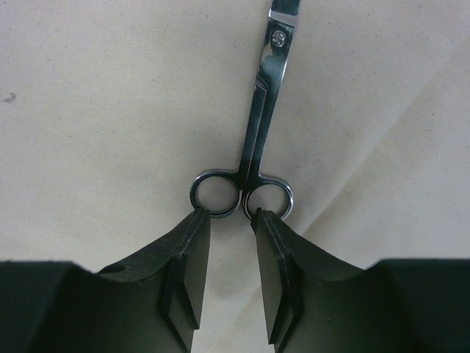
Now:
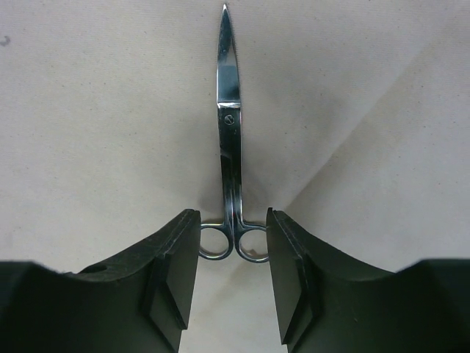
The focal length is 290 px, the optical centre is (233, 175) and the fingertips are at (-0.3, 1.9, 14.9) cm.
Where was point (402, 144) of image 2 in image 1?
[415, 171]
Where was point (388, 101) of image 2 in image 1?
[399, 130]
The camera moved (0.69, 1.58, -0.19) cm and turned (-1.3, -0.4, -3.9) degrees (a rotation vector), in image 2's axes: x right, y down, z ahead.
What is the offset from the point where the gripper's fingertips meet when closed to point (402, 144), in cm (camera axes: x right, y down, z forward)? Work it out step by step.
In image 1: (415, 171)
Lens distortion: small
Corrected for the turn = (415, 171) rotated by (1.3, 0.4, 3.9) degrees = (418, 177)
Disparity in y = 177 - 144 = 33 px
Pixels from centre = 177 - 175 = 2 px
Depth = (focal length * move down - pixels from centre * move ahead) / disparity = (290 * 1.58 - 2 * (-0.19)) / 33 = (458.2 - (-0.38)) / 33 = 458.58 / 33 = 13.9 cm
Right of the camera = (x - centre x) * depth / focal length = (402 - 233) * 13.9 / 290 = 8.1 cm
Down from the camera = (y - centre y) * depth / focal length = (144 - 175) * 13.9 / 290 = -1.5 cm
From the fingertips = (right, down, depth) - fingertips = (8.1, -1.5, 13.9) - (-0.3, 1.9, 14.9) = (8.4, -3.4, -1.0) cm
Would the fingertips close on that exact spot? no
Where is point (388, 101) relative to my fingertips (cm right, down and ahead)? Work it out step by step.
In image 1: (399, 130)
Lens distortion: small
Corrected for the turn = (399, 130) rotated by (1.3, 0.4, 3.9) degrees = (405, 135)
Disparity in y = 135 - 101 = 34 px
Pixels from centre = 135 - 175 = -40 px
Depth = (focal length * move down - pixels from centre * move ahead) / disparity = (290 * 1.58 - (-40) * (-0.19)) / 34 = (458.2 - 7.6) / 34 = 450.6 / 34 = 13.3 cm
Right of the camera = (x - centre x) * depth / focal length = (388 - 233) * 13.3 / 290 = 7.1 cm
Down from the camera = (y - centre y) * depth / focal length = (101 - 175) * 13.3 / 290 = -3.4 cm
From the fingertips = (right, down, depth) - fingertips = (7.1, -3.4, 13.3) - (-0.3, 1.9, 14.9) = (7.4, -5.3, -1.6) cm
Would the fingertips close on that exact spot? no
